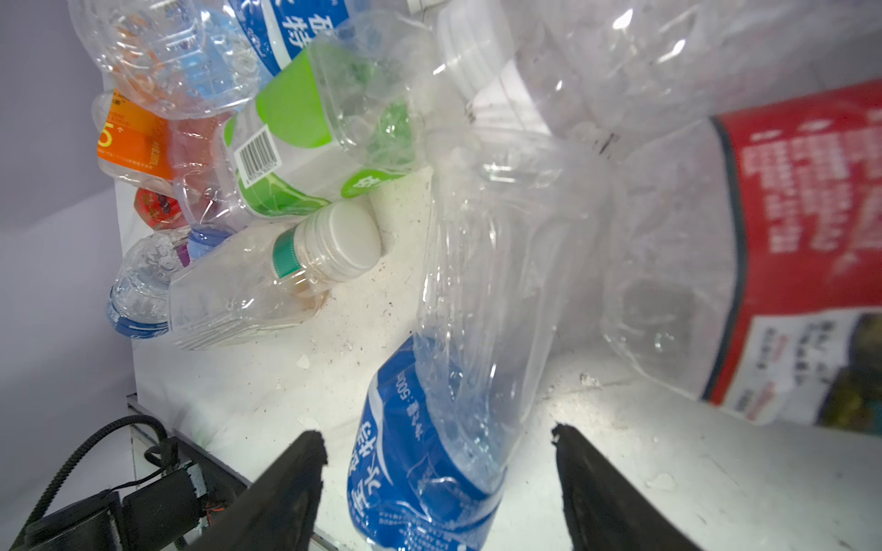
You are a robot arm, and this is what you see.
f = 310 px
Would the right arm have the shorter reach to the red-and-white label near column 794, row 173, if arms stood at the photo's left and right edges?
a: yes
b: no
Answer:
a
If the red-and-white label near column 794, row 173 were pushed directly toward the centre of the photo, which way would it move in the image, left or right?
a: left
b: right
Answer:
a
